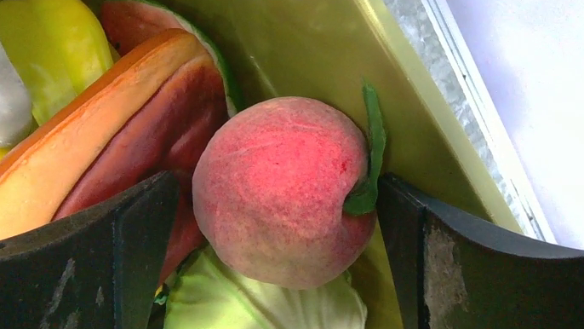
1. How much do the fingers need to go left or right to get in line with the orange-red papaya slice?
The horizontal offset in the image from the tool tip to the orange-red papaya slice is 66 mm to the left.
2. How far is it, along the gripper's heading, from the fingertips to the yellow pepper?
Counting only the direction the gripper points, the yellow pepper is ahead of the jaw tips by 46 mm.
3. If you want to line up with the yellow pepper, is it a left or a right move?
With the gripper as reference, the yellow pepper sits to the left.
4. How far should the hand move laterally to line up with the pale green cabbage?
The TCP must translate sideways to align with the pale green cabbage, by 5 mm to the left.
